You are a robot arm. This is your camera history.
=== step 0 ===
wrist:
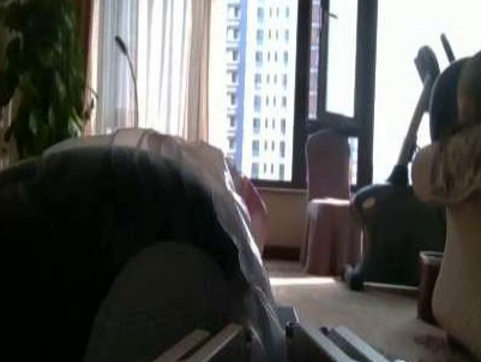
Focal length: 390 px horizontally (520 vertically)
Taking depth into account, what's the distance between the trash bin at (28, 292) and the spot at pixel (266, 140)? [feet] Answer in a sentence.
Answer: The actual distance between the trash bin at (28, 292) and the spot at pixel (266, 140) is close to 11.7 ft.
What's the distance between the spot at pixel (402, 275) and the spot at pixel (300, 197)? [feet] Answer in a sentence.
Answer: A straight line from the spot at pixel (402, 275) to the spot at pixel (300, 197) would be 3.7 ft long.
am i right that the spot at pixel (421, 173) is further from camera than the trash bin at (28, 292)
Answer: yes
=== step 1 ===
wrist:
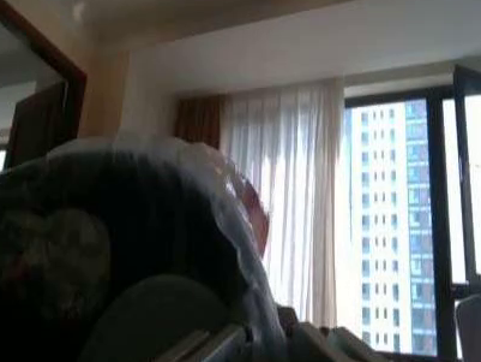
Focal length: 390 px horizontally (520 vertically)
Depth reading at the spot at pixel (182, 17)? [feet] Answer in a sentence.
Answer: The picture puts the spot at pixel (182, 17) at a depth of 10.7 ft.
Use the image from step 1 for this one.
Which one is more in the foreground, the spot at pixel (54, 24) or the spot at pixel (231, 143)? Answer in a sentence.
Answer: Between the spot at pixel (54, 24) and the spot at pixel (231, 143), the one more in the foreground is the spot at pixel (54, 24).
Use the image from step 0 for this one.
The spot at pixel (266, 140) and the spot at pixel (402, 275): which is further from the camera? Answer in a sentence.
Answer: Measured from the camera, the farther of the spot at pixel (266, 140) and the spot at pixel (402, 275) is the spot at pixel (266, 140).
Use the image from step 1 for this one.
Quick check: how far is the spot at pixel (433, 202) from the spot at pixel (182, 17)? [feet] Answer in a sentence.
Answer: The straight-line distance between the spot at pixel (433, 202) and the spot at pixel (182, 17) is 8.0 ft.
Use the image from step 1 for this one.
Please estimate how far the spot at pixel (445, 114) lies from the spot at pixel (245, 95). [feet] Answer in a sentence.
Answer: The 3D distance between the spot at pixel (445, 114) and the spot at pixel (245, 95) comes to 6.1 ft.
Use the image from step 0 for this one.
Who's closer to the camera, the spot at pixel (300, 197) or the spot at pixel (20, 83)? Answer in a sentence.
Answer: For the spot at pixel (300, 197) versus the spot at pixel (20, 83), closer to the camera is the spot at pixel (20, 83).
